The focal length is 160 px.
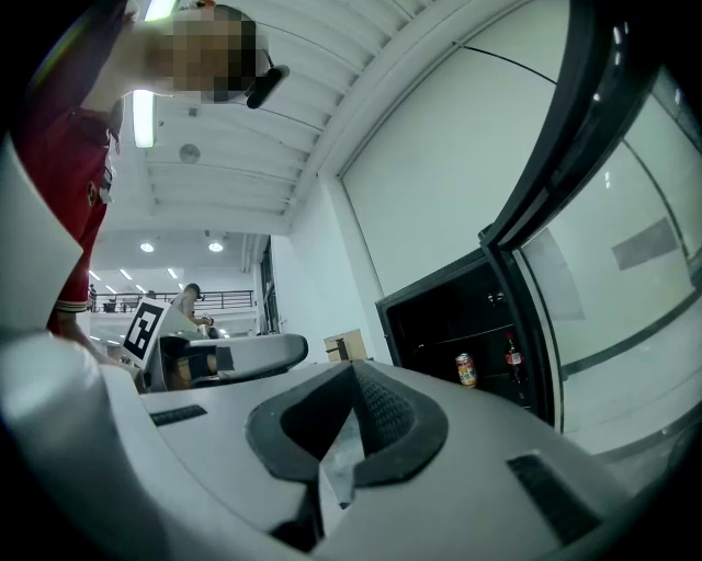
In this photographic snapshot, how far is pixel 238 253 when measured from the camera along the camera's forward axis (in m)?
5.80

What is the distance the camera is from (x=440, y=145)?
0.87m

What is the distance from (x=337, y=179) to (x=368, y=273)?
1228 mm

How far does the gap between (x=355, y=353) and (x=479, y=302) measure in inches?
38.41

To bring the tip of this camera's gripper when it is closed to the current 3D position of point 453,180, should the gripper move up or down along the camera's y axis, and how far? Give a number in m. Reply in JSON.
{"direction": "up", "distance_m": 0.657}

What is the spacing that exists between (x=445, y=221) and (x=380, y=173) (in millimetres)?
788

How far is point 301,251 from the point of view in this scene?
6.889 feet

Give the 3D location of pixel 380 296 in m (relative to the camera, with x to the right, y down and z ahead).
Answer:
(0.213, 0.146, 1.290)

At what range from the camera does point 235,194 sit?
189.2 centimetres

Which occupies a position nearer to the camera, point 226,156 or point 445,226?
point 445,226

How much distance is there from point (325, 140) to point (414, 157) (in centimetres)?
107.5

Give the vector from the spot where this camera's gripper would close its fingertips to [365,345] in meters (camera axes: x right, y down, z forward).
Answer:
(0.098, 0.430, 1.022)

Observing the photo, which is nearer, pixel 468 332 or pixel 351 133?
pixel 468 332

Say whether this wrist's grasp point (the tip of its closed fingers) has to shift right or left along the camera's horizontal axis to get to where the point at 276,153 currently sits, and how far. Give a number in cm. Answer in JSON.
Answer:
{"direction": "left", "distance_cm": 90.4}

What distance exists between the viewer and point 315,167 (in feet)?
5.75

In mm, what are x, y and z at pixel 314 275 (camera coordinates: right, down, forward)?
(-420, -26, 1768)

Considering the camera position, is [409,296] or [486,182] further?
[486,182]

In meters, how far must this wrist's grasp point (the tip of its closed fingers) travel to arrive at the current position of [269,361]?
0.06

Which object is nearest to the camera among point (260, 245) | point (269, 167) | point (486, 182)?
point (486, 182)

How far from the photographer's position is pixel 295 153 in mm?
1690

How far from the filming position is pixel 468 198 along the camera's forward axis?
0.79 meters

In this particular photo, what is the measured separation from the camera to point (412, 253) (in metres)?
1.10

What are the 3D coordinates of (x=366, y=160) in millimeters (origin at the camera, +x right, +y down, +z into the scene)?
(139, -1175, 1451)

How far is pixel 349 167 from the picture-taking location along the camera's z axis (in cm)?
166.3

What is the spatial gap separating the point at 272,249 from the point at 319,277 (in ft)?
7.68

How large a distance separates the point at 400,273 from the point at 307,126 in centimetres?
184.0

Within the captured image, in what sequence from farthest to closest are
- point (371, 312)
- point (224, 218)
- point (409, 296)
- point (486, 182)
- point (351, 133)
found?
point (224, 218) → point (351, 133) → point (371, 312) → point (486, 182) → point (409, 296)
